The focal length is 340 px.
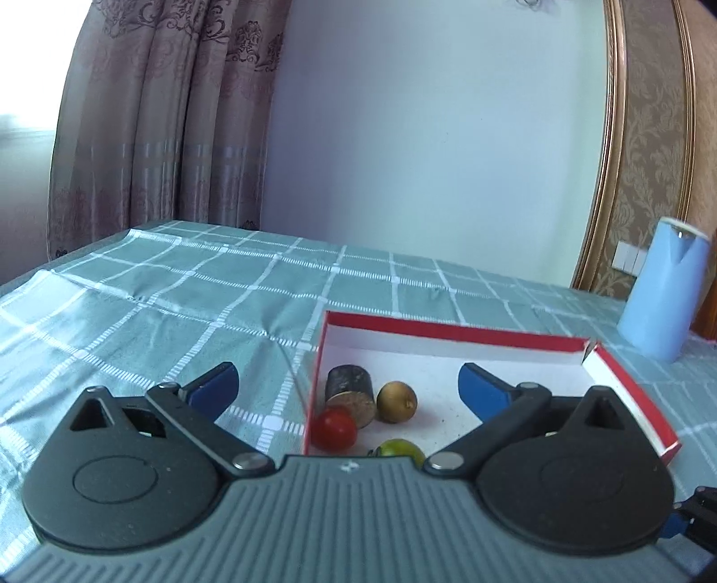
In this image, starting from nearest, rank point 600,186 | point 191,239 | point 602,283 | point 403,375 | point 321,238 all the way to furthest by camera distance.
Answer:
1. point 403,375
2. point 191,239
3. point 600,186
4. point 602,283
5. point 321,238

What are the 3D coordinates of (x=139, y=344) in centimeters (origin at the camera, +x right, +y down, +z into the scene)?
(-18.6, 5.3, 25.1)

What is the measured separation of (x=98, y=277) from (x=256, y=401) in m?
0.30

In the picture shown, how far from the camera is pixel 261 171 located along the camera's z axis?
1272mm

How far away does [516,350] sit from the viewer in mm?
318

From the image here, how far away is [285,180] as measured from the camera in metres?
1.26

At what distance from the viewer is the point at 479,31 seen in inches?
34.11

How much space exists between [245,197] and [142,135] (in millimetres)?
609

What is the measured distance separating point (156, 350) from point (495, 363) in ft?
1.06

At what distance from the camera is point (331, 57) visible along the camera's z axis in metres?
1.05

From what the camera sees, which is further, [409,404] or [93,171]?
[93,171]

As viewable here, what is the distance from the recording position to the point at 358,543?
0.132ft

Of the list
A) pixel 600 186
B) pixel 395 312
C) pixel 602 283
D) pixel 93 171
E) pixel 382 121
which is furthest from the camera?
pixel 382 121

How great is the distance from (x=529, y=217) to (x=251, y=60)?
114.6cm

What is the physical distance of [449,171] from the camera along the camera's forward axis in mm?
1065

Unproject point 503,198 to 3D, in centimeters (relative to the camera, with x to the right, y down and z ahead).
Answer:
(52.5, -29.2, 102.9)

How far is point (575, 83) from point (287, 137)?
1.11 metres

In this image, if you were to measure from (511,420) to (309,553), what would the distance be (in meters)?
0.06

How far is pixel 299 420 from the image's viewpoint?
8.43 inches

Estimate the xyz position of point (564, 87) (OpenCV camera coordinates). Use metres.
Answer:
(0.746, -0.681, 0.826)

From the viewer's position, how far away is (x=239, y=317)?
32.8cm

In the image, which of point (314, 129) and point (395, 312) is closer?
point (395, 312)

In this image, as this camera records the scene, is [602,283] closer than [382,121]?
Yes
